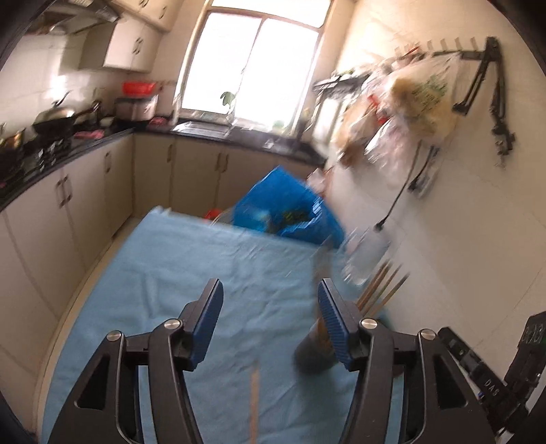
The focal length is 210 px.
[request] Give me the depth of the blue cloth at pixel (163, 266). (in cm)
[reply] 42
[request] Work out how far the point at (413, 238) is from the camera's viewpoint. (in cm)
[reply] 57
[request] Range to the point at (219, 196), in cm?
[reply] 154
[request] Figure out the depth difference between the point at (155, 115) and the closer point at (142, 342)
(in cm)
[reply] 151
